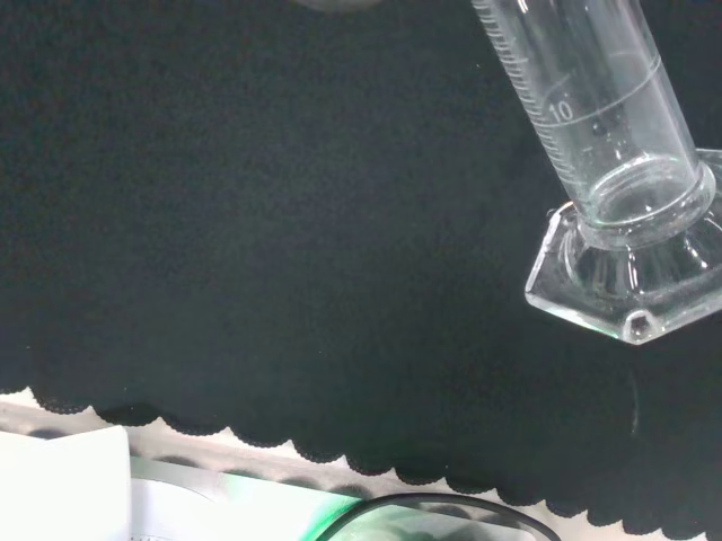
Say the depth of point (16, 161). Roughly 30.0cm from the viewpoint.
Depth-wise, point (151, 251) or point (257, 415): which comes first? Point (151, 251) sits closer.
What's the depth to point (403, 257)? Estimated at 34.6cm.
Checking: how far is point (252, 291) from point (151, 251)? Somewhere around 5.2cm.
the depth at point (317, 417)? Roughly 39.6cm from the viewpoint.
